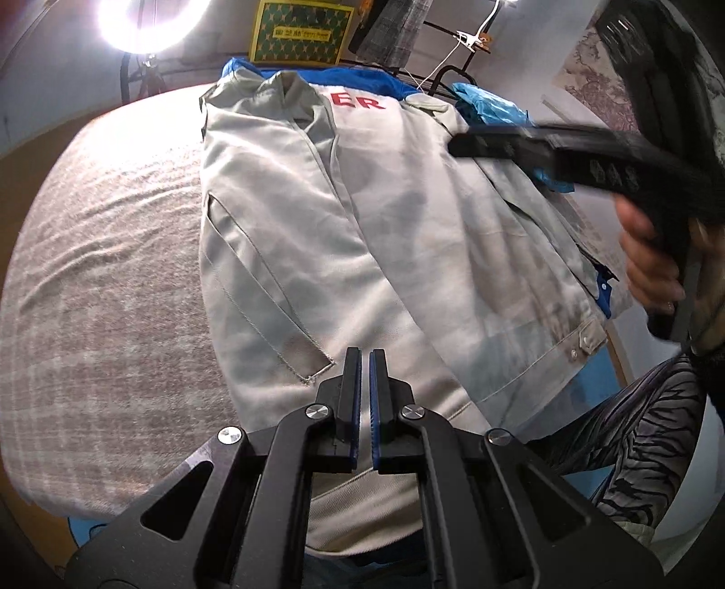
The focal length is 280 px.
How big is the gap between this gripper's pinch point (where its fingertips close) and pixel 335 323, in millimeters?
58

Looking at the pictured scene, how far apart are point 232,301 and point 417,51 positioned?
1669 mm

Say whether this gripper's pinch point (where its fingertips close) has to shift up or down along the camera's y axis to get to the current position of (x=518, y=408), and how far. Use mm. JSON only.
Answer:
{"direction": "down", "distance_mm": 72}

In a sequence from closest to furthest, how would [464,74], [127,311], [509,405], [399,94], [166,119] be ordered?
1. [127,311]
2. [509,405]
3. [166,119]
4. [399,94]
5. [464,74]

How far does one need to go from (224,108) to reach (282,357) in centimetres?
33.5

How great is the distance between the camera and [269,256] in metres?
0.19

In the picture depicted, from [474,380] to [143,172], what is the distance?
1.379ft

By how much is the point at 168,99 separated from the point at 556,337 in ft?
2.42

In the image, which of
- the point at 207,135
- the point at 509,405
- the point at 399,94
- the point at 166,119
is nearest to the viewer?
the point at 509,405

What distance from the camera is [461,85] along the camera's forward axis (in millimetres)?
496

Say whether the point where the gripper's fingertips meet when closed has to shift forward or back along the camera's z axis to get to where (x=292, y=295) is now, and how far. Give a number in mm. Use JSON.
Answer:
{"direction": "forward", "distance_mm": 55}

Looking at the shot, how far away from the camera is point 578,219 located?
1.759 feet

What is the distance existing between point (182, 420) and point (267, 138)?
279 mm

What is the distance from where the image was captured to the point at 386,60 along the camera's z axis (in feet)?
2.41

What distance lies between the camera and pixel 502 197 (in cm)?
37.8

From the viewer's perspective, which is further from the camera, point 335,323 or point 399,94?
point 399,94

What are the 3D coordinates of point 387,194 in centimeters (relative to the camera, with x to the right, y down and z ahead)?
(2.7, -10.3, 29.8)

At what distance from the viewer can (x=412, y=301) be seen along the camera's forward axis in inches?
9.17

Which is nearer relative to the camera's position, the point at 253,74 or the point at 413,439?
the point at 413,439

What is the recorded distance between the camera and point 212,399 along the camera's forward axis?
15.9cm

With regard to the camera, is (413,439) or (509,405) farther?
(509,405)

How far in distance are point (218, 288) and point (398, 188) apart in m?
0.22

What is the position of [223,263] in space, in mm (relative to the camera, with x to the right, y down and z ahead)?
(-104, -18, 190)

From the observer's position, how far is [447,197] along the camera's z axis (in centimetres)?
32.1

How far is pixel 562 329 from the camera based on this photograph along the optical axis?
0.867 feet

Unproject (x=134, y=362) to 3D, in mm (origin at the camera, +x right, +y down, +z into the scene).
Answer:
(-168, 55, 149)

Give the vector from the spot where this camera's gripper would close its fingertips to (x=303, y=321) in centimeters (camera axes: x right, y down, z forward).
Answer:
(-3.9, -1.3, 5.1)
